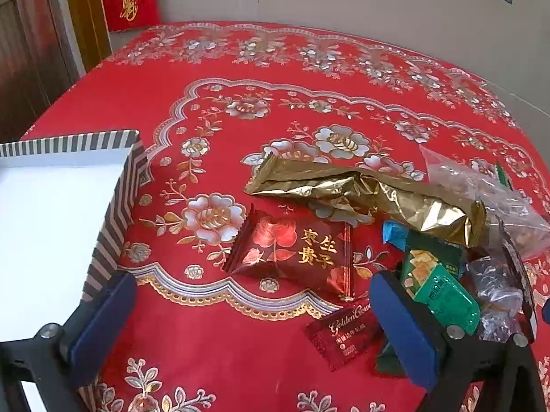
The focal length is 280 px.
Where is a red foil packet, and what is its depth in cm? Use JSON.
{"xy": [308, 250], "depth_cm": 16.4}
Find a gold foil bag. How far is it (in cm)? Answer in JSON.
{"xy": [430, 209], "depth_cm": 14.5}
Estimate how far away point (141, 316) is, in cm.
15.1
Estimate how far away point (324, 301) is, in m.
0.16
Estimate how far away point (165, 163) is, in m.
0.24
